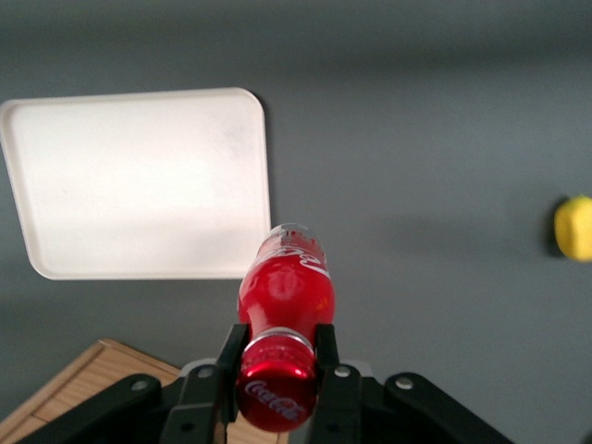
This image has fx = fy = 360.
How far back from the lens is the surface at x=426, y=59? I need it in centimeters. 44.9 cm
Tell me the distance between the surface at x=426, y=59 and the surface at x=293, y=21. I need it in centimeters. 17.5 cm
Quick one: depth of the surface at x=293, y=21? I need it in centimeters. 44.8 cm
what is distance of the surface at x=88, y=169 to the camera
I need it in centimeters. 50.5 cm
